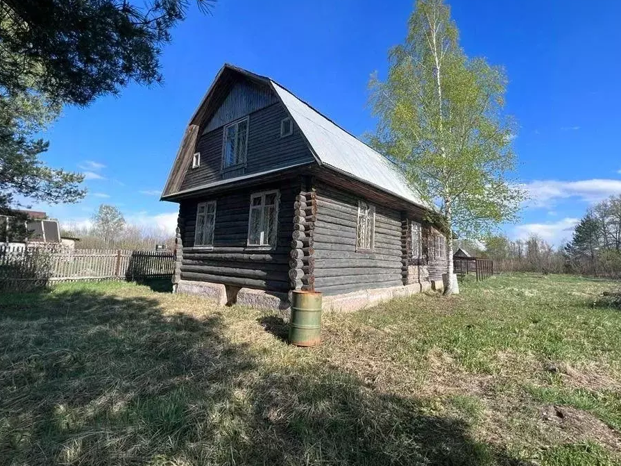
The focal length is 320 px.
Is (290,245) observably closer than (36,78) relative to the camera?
No

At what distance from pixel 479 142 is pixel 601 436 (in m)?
11.8

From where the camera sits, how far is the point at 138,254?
17.5 meters

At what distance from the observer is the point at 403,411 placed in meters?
3.75

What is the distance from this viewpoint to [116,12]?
12.6 ft

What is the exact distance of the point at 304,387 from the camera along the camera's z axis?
427cm

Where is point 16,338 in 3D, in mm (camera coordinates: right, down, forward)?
(-5200, 1855, 5788)

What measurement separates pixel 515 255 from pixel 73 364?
53.6 metres

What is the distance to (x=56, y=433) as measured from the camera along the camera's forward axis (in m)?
3.15

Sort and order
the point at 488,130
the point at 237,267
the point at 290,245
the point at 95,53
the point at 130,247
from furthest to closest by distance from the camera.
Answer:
the point at 130,247 > the point at 488,130 > the point at 237,267 > the point at 290,245 > the point at 95,53

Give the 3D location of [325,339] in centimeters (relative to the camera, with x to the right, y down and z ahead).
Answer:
(31, 218, 661)

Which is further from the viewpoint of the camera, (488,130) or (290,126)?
(488,130)

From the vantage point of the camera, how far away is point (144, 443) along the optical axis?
9.59ft

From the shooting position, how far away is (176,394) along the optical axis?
12.8 feet

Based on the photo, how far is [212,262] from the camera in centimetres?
1147

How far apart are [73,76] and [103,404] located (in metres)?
4.11

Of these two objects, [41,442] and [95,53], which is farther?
[95,53]

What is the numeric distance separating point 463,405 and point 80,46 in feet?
21.2

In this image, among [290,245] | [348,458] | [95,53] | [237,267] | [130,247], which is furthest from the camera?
[130,247]

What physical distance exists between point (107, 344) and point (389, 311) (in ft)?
23.6

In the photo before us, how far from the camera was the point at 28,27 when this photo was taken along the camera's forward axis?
12.3 ft

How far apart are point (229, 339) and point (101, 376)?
2308 millimetres

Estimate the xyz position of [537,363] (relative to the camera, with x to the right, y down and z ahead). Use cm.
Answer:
(393, 225, 553)
